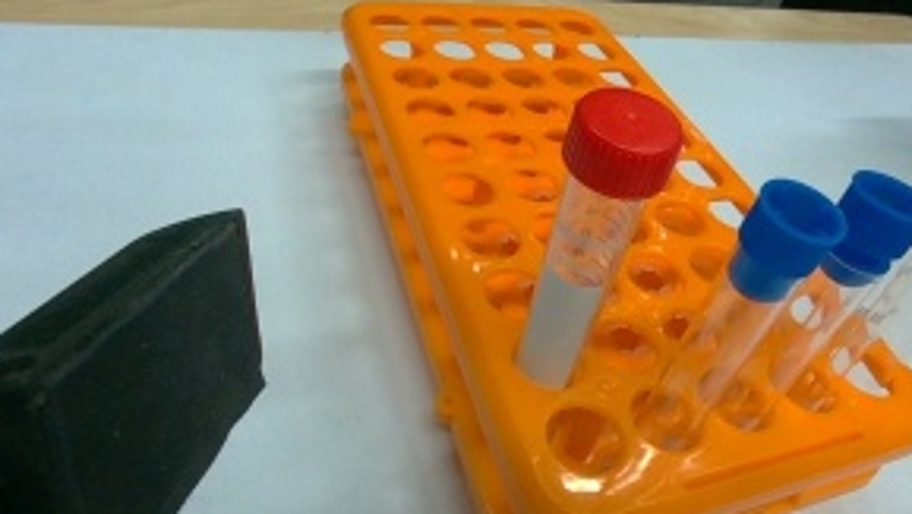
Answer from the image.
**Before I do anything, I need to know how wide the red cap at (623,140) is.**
Approximately 20 mm

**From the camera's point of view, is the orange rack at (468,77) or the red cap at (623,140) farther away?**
The orange rack

